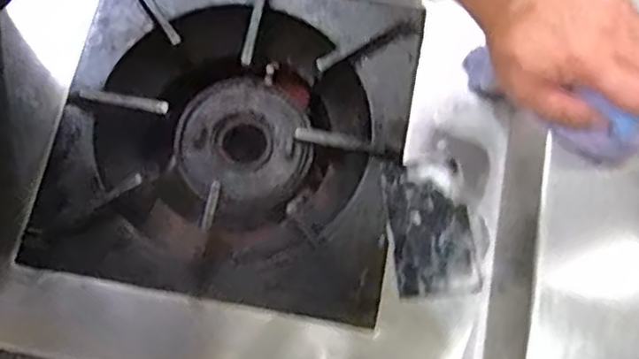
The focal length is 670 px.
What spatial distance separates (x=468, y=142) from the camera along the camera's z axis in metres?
0.59

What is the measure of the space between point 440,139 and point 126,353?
0.32m

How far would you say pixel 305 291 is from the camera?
0.56 metres

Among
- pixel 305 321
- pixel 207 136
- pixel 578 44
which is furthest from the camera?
pixel 207 136

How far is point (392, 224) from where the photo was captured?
1.870 feet

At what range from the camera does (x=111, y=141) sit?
0.58m

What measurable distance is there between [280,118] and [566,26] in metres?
0.27

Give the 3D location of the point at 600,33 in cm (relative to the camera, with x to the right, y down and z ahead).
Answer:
(19.0, -9.9, 45.5)

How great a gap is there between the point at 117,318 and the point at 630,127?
41.3 centimetres

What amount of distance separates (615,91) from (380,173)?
20.2 centimetres

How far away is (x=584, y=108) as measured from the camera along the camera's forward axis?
456 mm

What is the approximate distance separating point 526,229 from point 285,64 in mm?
271

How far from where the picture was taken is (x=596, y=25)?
458 millimetres

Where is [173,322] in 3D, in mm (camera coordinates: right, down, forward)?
(-119, 117, 550)

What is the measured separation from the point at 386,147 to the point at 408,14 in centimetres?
12.9

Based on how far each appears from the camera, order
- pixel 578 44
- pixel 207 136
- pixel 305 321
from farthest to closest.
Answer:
pixel 207 136
pixel 305 321
pixel 578 44

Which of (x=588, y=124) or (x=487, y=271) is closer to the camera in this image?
(x=588, y=124)

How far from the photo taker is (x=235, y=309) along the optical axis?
1.811ft

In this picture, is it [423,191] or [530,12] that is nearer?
[530,12]

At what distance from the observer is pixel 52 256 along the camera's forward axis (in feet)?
1.83

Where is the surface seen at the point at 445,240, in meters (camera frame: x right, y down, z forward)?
(0.107, 0.051, 0.568)

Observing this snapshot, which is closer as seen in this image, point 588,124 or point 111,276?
point 588,124

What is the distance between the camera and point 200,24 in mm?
632
